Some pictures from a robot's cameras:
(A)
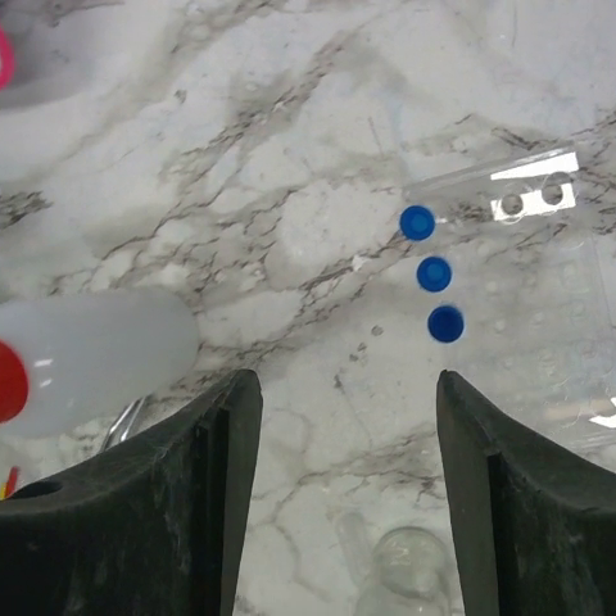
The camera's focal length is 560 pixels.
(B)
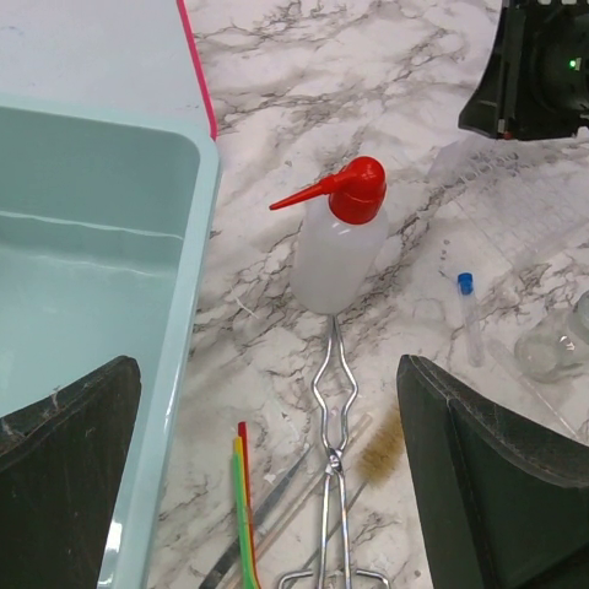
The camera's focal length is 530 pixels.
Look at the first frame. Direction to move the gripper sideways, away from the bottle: right.
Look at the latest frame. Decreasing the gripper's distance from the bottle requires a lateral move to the right.
